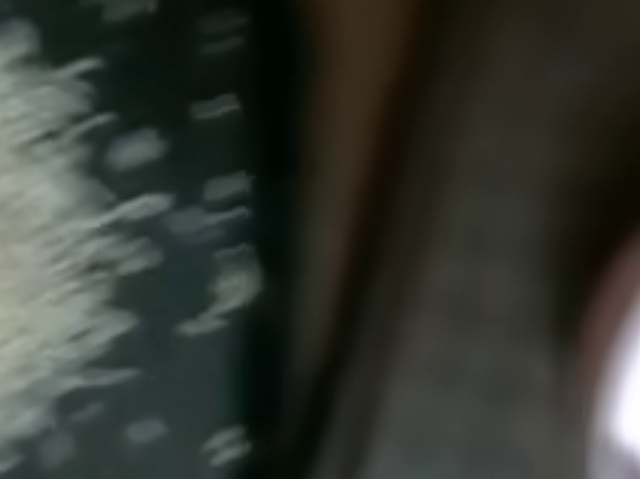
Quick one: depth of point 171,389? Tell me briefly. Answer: 230 millimeters from the camera.
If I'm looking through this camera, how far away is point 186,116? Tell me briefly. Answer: The depth is 220 millimeters.
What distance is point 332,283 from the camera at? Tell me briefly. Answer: Approximately 230 millimeters.
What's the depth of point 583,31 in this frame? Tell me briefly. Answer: Point 583,31 sits about 229 millimeters away.
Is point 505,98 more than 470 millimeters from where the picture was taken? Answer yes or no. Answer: no
